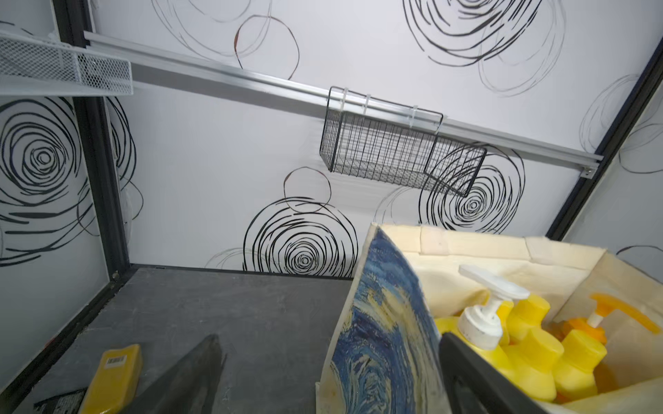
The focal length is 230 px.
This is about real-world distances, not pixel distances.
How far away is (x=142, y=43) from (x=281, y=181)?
34.4 cm

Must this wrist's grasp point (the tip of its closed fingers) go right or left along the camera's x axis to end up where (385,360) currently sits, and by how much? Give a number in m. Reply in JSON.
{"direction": "right", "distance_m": 0.051}

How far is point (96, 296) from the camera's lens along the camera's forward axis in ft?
1.584

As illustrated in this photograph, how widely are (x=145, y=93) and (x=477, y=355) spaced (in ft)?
2.023

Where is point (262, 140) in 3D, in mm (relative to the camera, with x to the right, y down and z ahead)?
(-150, -146, 519)

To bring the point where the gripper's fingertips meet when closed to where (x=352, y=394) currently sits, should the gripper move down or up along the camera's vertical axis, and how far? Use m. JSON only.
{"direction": "down", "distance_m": 0.147}

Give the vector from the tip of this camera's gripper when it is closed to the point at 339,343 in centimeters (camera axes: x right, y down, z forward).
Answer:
(1.3, 11.0, 20.2)

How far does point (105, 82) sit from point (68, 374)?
1.349 ft

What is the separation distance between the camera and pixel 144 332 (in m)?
0.402

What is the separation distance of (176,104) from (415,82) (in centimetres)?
50.5

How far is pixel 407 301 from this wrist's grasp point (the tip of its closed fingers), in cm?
11.0

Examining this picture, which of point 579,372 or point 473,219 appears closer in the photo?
point 579,372

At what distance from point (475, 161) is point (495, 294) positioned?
502 millimetres

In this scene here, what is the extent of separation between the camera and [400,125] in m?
0.520

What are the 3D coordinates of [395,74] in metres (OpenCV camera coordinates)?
(0.142, -0.273, 0.498)

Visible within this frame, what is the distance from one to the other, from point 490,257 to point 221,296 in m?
0.502

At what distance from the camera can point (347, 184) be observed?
0.592 m

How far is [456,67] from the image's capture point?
20.10 inches

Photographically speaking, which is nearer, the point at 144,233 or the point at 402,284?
the point at 402,284

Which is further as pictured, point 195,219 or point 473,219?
point 473,219

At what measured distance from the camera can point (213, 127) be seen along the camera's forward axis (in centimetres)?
49.5

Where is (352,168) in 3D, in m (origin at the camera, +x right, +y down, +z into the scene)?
(0.055, -0.093, 0.560)

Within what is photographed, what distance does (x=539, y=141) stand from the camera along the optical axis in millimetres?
583

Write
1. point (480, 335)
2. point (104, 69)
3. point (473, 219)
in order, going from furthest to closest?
point (473, 219)
point (104, 69)
point (480, 335)

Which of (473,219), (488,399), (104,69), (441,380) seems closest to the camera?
(488,399)

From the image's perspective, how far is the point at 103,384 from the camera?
0.290 metres

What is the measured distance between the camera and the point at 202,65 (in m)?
0.413
